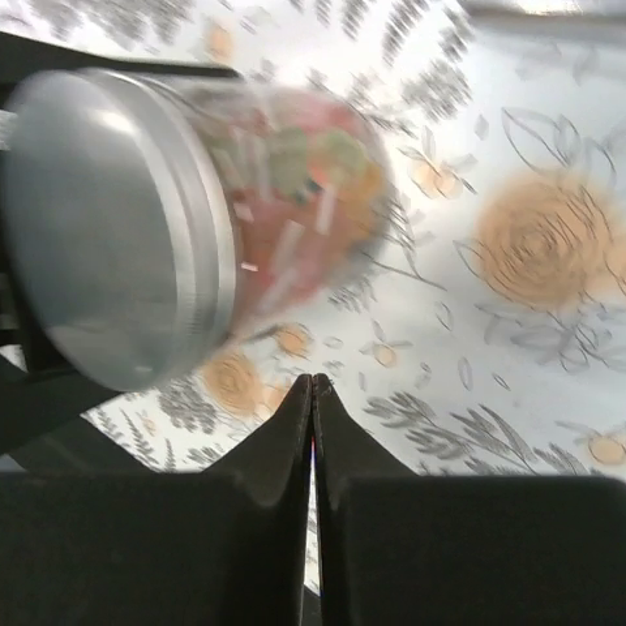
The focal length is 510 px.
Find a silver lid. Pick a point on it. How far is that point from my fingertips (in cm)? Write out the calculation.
Where the fingertips would meet: pixel (312, 384), depth: about 14.9 cm
Silver lid: pixel (118, 227), depth: about 12.6 cm
Forward = object depth - fingertip depth = 12.6 - 14.9 = -2.3 cm
Right of the fingertips: about -4.8 cm
Down from the fingertips: about -4.2 cm
Straight-line distance = sqrt(forward^2 + right^2 + down^2) = sqrt((-2.3)^2 + (-4.8)^2 + (-4.2)^2) = 6.8 cm
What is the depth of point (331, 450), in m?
0.089
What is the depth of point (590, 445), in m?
0.184
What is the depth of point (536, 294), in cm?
17.7
